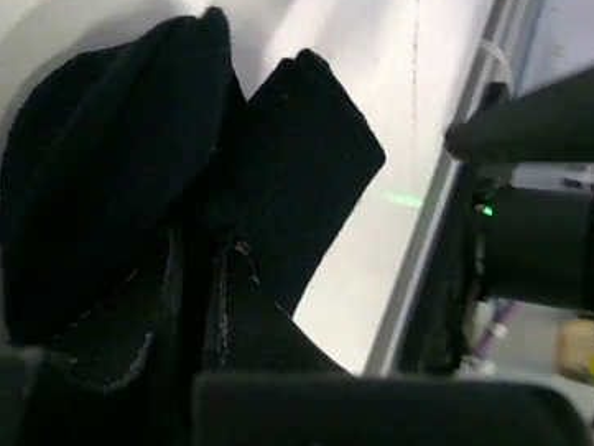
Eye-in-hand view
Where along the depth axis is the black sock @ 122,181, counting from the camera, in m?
0.120
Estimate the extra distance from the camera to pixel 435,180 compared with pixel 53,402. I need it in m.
0.304
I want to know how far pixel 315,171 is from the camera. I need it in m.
0.153
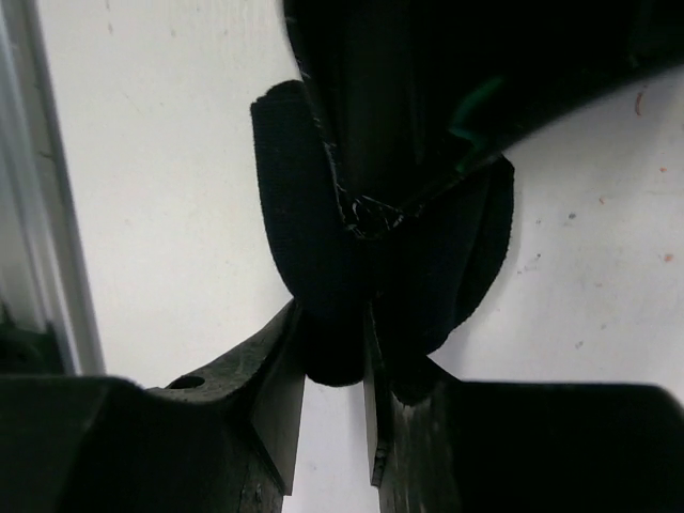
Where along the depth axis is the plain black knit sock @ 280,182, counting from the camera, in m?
0.120
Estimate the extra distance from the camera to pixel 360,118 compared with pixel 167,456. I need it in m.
0.057
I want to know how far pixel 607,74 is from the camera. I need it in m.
0.073
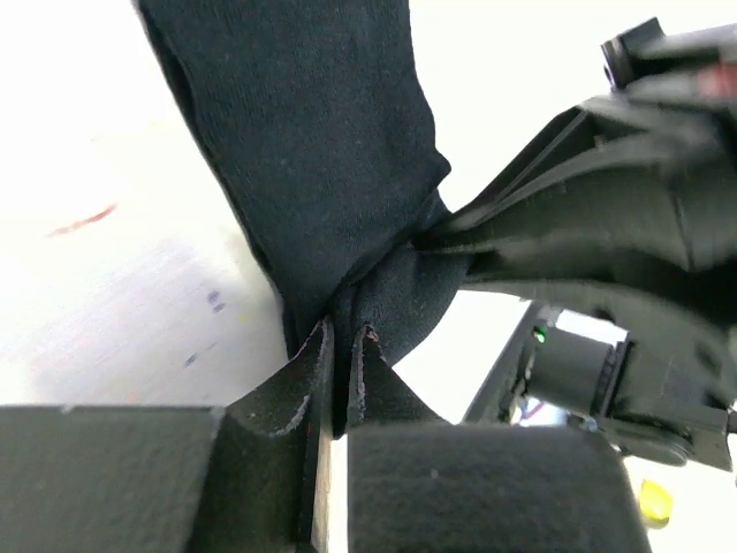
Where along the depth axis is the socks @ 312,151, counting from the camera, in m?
0.130
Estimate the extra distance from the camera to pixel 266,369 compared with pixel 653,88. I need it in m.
0.042
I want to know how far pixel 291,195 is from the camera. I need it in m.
0.128
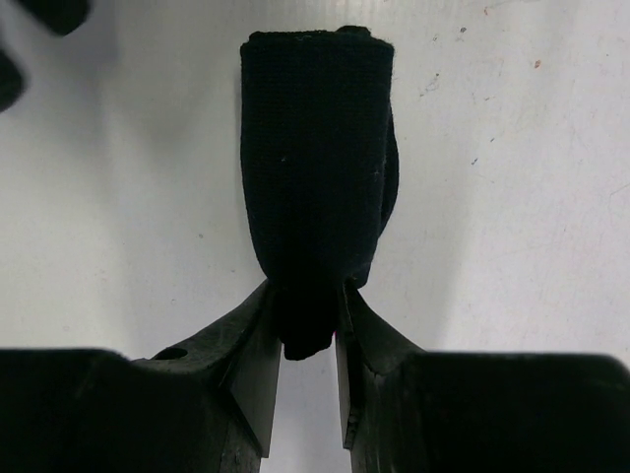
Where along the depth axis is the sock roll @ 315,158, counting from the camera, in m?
0.103
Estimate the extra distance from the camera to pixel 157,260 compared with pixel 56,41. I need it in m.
0.031
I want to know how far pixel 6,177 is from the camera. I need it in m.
0.134
